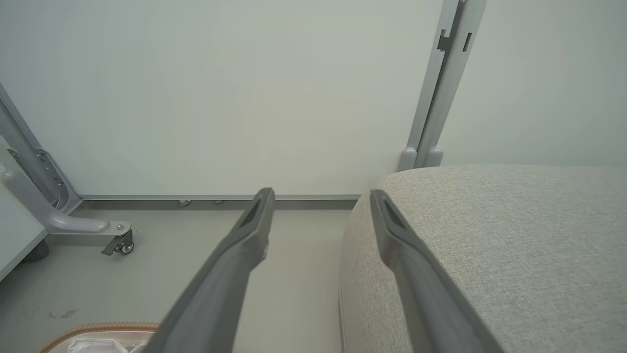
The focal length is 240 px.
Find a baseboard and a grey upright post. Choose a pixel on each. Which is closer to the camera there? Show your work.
Baseboard: at (301, 205), depth ≈ 77.9 cm
Grey upright post: at (441, 83), depth ≈ 53.2 cm
Comparison: 53.2 < 77.9
Closer: grey upright post
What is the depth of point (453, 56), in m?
0.496
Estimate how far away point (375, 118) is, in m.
0.571
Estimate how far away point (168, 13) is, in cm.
43.5
